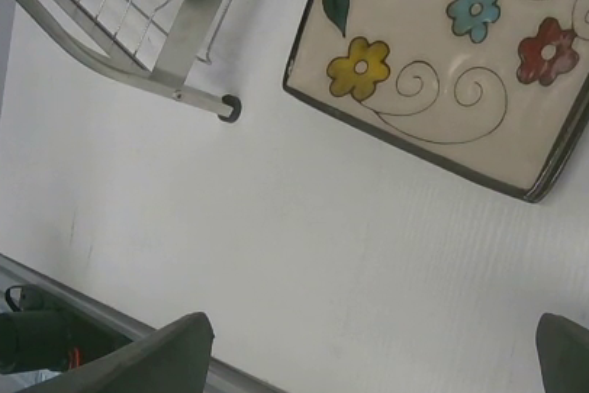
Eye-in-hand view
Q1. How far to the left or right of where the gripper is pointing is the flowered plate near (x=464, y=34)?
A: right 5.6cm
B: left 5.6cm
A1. A: right 5.6cm

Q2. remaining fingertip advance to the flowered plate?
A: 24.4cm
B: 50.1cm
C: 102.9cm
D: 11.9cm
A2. A: 24.4cm

